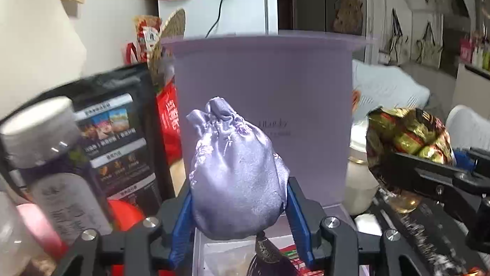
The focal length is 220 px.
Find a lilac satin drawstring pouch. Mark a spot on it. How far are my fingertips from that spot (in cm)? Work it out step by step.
Where the fingertips would meet: pixel (238, 181), depth ≈ 13.1 cm
Lilac satin drawstring pouch: pixel (239, 178), depth ≈ 9.4 cm
Forward = object depth - fingertip depth = 9.4 - 13.1 = -3.7 cm
Right of the fingertips ≈ 0.0 cm
Down from the fingertips ≈ -1.1 cm
Total distance = √(forward² + right² + down²) = √((-3.7)² + 0.0² + (-1.1)²) = 3.9 cm
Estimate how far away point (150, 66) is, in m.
0.406
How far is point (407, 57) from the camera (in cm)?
154.6
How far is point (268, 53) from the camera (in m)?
0.227
